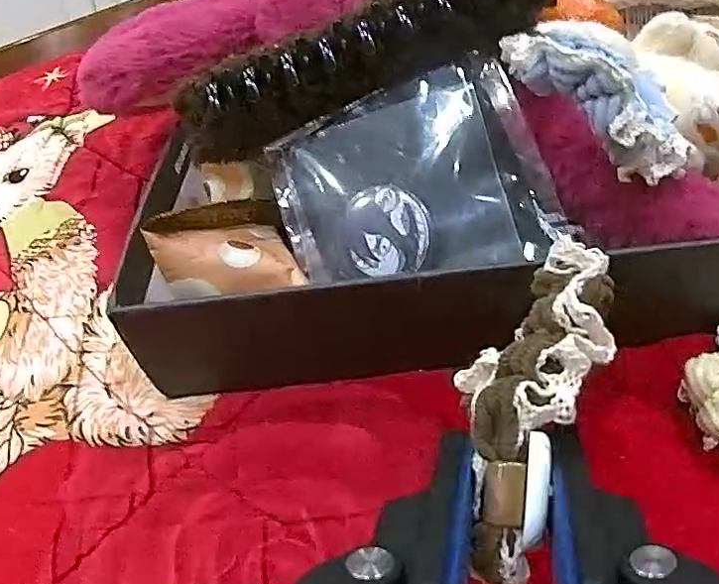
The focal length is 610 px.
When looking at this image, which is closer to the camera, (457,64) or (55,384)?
(457,64)

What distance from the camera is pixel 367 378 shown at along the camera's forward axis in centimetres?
17.6

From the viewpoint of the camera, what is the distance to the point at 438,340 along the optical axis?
0.166 m

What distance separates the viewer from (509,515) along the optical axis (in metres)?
0.100

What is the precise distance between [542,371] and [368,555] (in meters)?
0.049

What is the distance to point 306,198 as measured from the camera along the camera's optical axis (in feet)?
0.601

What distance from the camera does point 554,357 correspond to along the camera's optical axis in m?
0.107

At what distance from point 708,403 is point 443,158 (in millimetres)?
100

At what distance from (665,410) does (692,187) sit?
0.214ft

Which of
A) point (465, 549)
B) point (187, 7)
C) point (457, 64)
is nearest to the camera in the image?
point (465, 549)

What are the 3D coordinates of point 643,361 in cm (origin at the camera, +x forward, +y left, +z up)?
(16.6, -8.3, -2.1)

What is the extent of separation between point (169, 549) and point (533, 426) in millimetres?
103

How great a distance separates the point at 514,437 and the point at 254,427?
0.292ft

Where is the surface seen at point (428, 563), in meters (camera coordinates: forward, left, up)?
(0.078, -0.008, -0.037)

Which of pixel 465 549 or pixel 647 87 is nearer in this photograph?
pixel 465 549

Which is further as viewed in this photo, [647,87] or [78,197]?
[78,197]

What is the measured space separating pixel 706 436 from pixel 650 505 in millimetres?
26

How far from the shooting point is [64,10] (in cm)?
141.9

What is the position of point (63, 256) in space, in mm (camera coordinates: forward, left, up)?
(239, 128, 14)

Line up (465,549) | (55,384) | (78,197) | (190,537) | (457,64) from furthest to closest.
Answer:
1. (78,197)
2. (55,384)
3. (457,64)
4. (190,537)
5. (465,549)

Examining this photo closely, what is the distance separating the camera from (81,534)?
0.495 ft

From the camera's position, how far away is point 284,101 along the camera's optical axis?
177 mm

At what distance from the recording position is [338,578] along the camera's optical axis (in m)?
0.075
